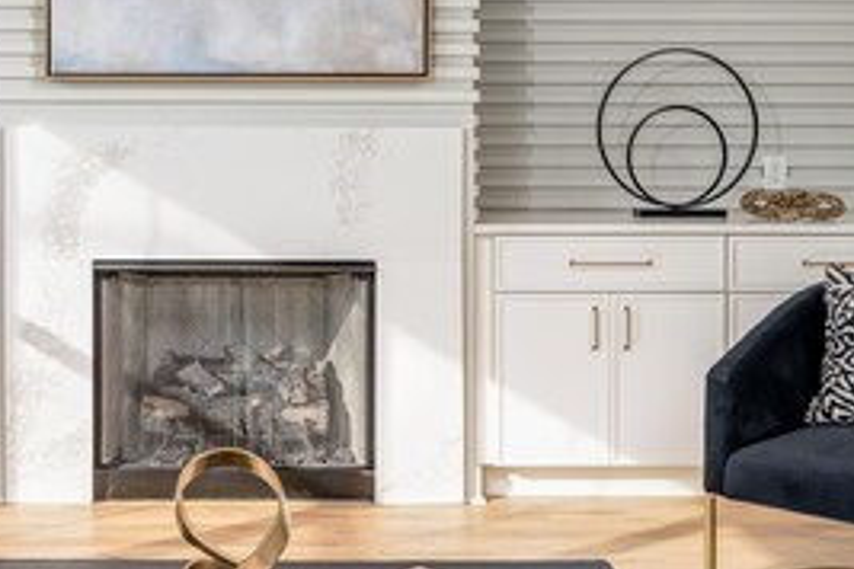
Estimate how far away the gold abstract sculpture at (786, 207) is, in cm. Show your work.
Endpoints: (738, 205), (846, 205)
True span ≈ 34.8 cm
Span in pixels = 846 - 738 = 108 px
Focal length ≈ 1380 px
Depth = focal length × true span / span in pixels = 1380 × 34.8 / 108 = 444.7 cm
